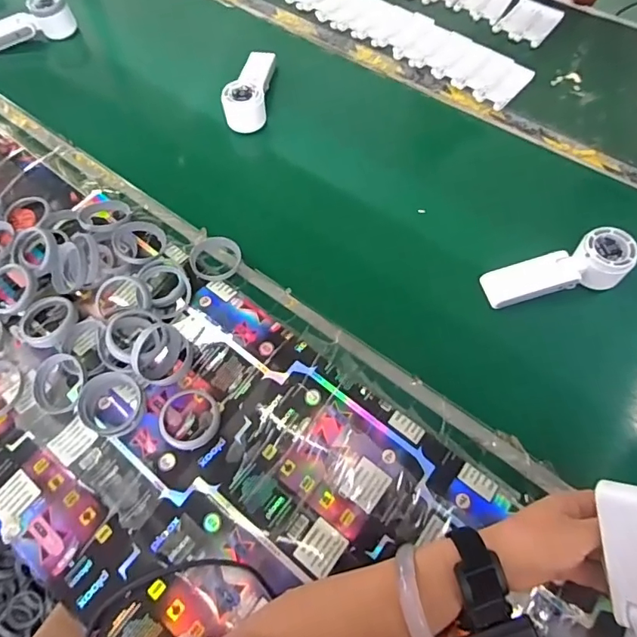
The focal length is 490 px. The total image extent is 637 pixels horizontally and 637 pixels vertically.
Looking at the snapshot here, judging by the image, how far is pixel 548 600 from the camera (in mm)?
429

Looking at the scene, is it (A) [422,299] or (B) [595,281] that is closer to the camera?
(B) [595,281]

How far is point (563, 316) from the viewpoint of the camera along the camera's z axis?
60.9cm

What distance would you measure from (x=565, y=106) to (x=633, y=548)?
59.8 centimetres

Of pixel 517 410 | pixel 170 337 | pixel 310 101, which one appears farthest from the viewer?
pixel 310 101

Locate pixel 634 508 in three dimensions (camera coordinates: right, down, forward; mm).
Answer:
(222, 132, 348)

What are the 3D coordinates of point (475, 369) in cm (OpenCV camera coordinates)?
(22.4, 7.2, 69.7)

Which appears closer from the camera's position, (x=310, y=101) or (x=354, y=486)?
(x=354, y=486)

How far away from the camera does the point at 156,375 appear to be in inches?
20.55

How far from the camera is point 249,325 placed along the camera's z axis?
542mm

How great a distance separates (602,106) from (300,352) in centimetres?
57.3

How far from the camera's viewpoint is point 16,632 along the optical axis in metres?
0.969

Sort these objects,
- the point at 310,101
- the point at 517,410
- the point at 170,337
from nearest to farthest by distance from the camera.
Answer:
the point at 170,337
the point at 517,410
the point at 310,101

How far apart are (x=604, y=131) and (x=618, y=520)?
549 millimetres

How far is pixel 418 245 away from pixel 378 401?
289 millimetres

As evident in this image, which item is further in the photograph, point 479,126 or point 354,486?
point 479,126

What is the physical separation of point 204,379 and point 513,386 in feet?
1.365

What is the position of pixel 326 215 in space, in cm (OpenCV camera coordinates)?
(1.2, -16.0, 74.6)

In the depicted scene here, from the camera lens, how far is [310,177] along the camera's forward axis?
72.9 centimetres

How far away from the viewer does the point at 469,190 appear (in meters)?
0.676

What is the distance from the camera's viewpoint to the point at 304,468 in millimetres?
483

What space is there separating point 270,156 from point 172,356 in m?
0.355

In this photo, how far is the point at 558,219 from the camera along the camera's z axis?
2.097 feet
